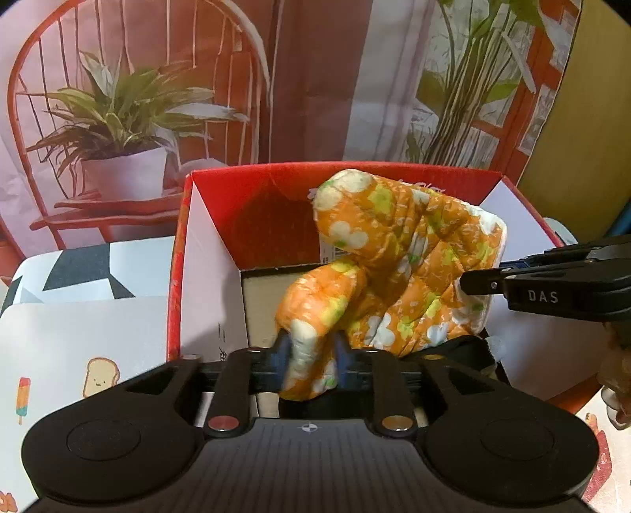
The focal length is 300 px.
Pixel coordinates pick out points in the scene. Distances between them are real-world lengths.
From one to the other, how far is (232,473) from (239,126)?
370mm

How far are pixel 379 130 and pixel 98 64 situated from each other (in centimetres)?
38.6

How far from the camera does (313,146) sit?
14.89 inches

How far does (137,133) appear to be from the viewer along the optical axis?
306 millimetres

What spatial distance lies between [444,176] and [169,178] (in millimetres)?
351

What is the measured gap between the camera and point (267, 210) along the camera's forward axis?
0.718 feet

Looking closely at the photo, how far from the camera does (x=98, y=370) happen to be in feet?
0.644

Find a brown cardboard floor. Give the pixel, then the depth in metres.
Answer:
[264,308], 0.253 metres

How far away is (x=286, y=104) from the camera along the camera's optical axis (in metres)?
0.325

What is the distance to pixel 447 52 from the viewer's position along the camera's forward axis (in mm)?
276

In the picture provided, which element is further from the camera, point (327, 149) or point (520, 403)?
point (327, 149)

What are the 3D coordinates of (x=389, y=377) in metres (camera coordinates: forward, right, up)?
(0.078, 0.024, -0.034)

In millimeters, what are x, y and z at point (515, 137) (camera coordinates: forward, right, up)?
(378, 362, 216)

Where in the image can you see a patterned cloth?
(407, 263)

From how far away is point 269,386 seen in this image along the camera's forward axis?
89mm

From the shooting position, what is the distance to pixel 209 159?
1.197 feet

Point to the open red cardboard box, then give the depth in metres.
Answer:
(176, 276), 0.129 metres

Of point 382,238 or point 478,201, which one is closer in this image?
point 382,238

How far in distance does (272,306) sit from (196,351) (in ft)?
0.436

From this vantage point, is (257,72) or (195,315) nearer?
(195,315)

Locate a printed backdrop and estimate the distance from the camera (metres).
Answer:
(308, 79), 0.302 metres
